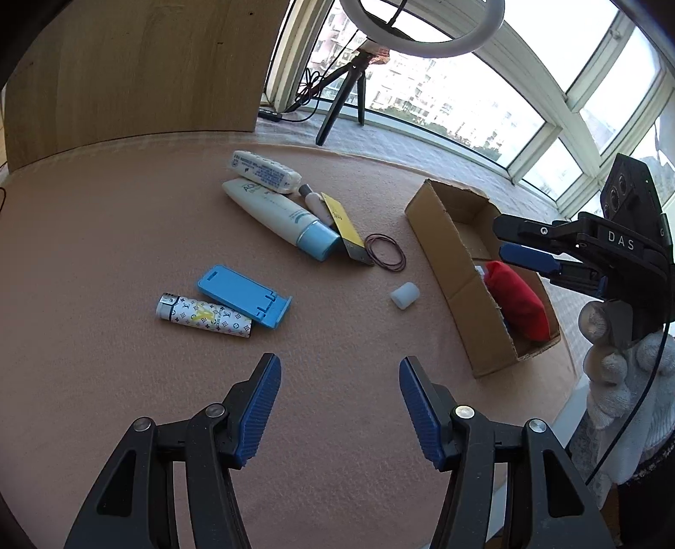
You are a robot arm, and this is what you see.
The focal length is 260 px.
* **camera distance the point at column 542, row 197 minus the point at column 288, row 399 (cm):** 84
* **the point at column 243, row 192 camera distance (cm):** 27
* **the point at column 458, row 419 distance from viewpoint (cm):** 7
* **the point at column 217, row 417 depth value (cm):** 7
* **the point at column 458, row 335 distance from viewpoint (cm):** 29
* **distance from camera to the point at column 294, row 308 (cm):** 24
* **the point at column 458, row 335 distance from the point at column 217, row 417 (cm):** 29
